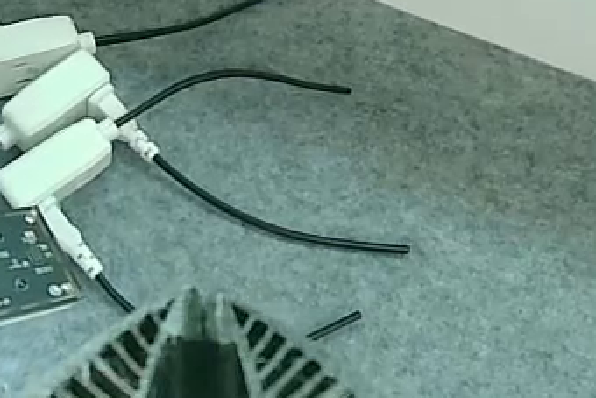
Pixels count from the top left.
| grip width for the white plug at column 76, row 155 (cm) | 2.4 |
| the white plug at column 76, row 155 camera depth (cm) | 33.6 |
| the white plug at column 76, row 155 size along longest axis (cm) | 4.8 |
